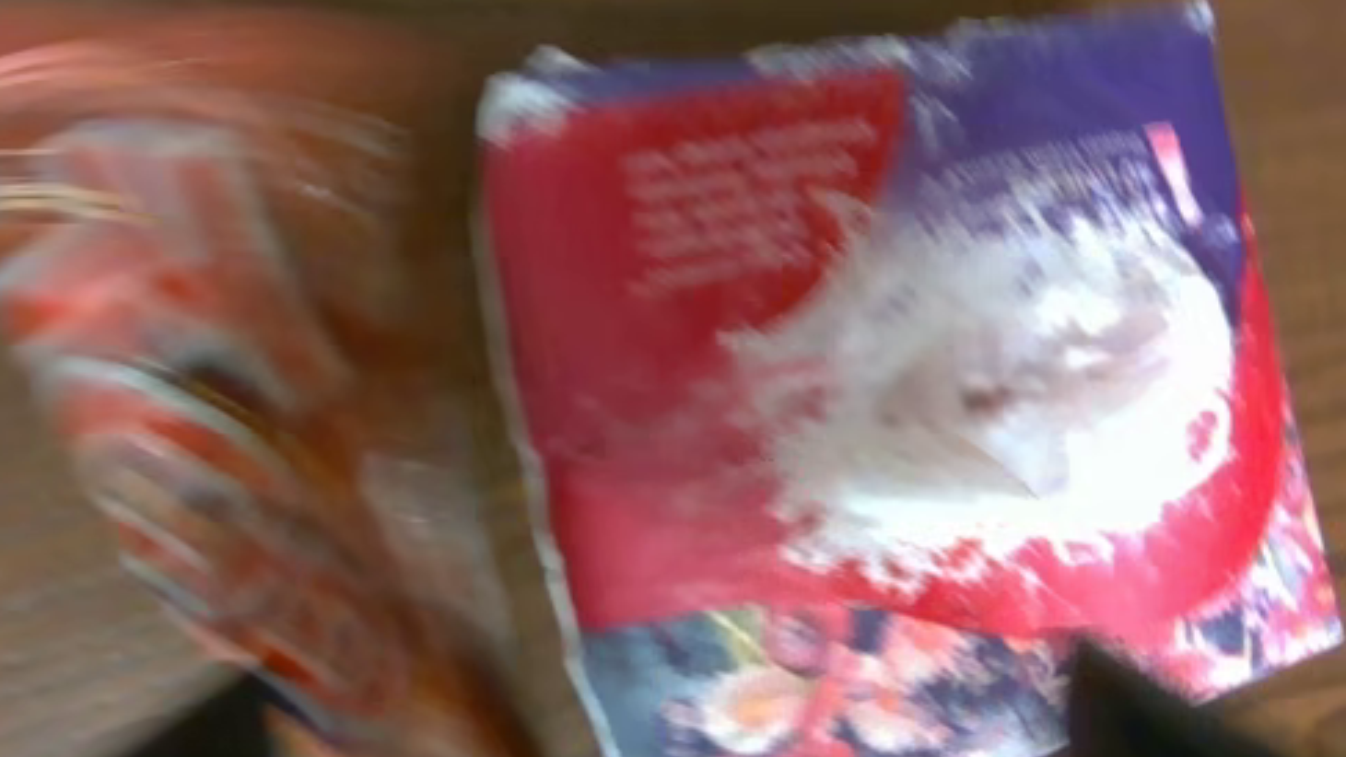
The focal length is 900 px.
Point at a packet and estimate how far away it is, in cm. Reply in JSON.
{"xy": [880, 308], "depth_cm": 13.6}
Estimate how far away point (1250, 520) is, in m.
0.15
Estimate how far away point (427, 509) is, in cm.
17.6
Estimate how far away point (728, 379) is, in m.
0.13
